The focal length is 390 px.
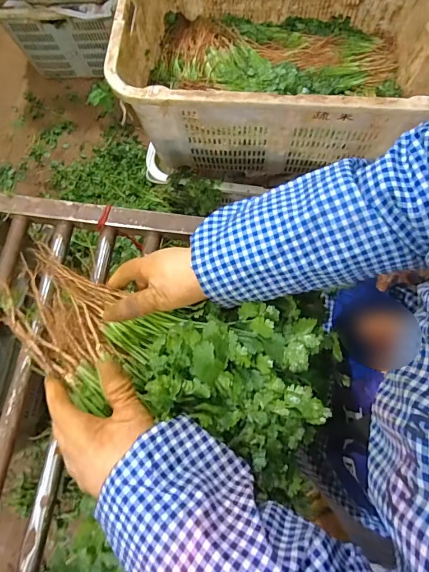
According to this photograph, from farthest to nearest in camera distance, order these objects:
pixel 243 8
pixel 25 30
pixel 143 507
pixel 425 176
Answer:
pixel 25 30 → pixel 243 8 → pixel 143 507 → pixel 425 176

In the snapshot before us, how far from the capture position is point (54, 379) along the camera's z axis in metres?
0.431

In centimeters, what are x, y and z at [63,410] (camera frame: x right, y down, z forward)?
(-14.0, 10.9, 40.1)

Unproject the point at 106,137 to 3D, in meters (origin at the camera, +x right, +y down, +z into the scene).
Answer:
(-0.413, -0.584, 1.443)

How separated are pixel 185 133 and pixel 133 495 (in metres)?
0.668

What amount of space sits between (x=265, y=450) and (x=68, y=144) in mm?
1389

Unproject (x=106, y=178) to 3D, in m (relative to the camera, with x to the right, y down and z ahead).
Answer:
(-0.353, -0.369, 1.266)

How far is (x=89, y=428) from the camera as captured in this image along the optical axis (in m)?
0.388

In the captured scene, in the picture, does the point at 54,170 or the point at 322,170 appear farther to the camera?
the point at 54,170

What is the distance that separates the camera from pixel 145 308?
1.330 feet

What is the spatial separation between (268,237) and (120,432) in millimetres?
213

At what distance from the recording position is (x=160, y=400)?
39.1 centimetres

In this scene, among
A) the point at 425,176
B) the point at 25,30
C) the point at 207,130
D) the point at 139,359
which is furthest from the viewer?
the point at 25,30

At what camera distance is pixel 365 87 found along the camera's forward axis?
3.007 ft

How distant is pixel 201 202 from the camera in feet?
3.291

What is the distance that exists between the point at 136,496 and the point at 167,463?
0.031m

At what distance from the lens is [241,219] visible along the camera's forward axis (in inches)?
14.52

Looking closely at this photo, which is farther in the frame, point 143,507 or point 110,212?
point 110,212

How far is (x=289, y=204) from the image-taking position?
351 millimetres

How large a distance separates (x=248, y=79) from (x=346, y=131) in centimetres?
32.2

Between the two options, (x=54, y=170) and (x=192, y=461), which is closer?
(x=192, y=461)

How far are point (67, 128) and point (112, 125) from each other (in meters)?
0.179

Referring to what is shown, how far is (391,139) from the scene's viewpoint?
2.460 ft
